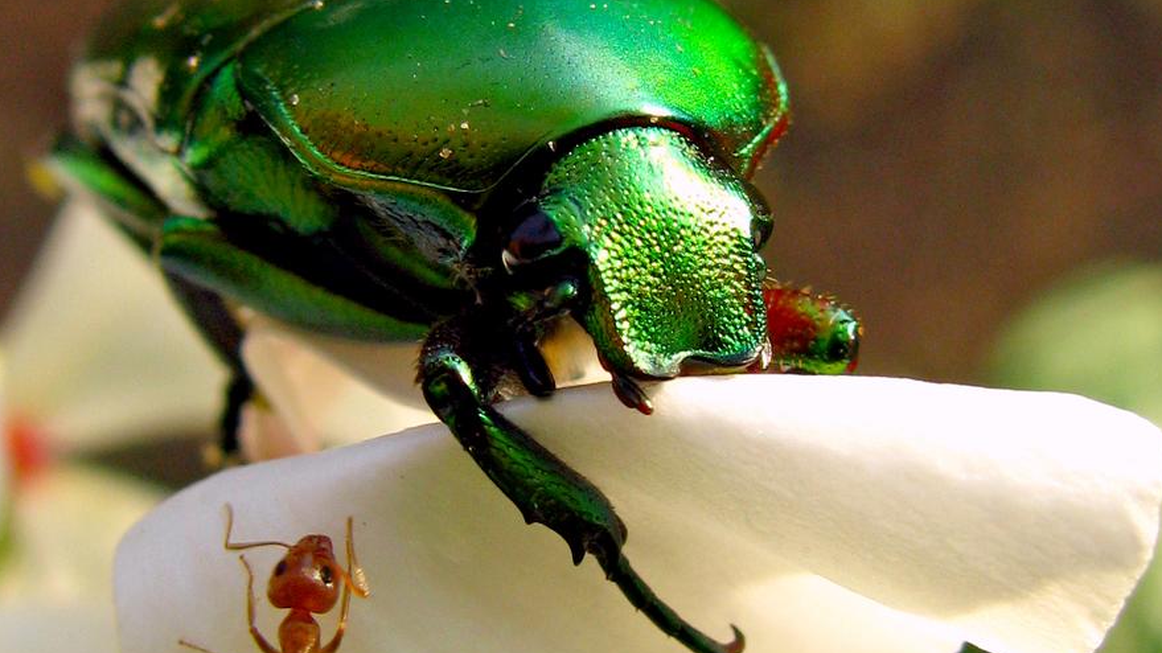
the green beetle seen at (x=458, y=179) range from camera: 5.5 centimeters
measured distance the red ant seen at (x=295, y=652) to the green beetle seen at (x=458, y=179): 1.1 centimeters
distance from camera to point (x=324, y=218): 5.9 centimeters
point (x=292, y=414) z-depth: 6.4 centimeters
